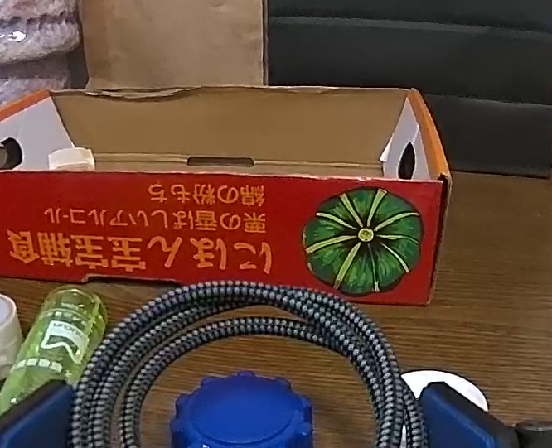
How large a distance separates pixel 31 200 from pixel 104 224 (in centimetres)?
4.5

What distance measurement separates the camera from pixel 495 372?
263mm

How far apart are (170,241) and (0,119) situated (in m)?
0.23

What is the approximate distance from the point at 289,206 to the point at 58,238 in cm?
13.1

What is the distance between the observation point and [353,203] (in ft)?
0.97

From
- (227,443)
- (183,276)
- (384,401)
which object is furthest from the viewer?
(183,276)

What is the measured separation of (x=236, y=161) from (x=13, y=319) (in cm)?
30.0

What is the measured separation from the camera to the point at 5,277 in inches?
13.68

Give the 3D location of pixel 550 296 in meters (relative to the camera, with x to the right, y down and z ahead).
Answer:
(0.156, 0.040, 0.323)

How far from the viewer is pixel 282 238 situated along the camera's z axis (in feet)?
1.01

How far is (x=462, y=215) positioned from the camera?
0.43 metres

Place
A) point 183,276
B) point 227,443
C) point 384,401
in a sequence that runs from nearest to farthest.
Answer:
1. point 384,401
2. point 227,443
3. point 183,276

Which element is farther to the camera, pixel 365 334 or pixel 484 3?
pixel 484 3

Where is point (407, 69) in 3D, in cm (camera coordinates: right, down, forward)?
(11.2, -13.1, 50.5)

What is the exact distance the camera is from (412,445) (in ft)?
0.41

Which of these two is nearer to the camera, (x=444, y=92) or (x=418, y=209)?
(x=418, y=209)

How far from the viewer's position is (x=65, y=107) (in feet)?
1.76

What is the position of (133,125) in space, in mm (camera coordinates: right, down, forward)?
(-126, -89, 537)

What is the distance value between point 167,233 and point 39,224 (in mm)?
76

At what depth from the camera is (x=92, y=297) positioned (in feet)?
0.91

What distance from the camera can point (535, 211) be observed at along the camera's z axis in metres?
0.44

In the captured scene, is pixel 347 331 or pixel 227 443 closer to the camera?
pixel 347 331

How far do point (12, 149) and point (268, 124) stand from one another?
0.706 feet
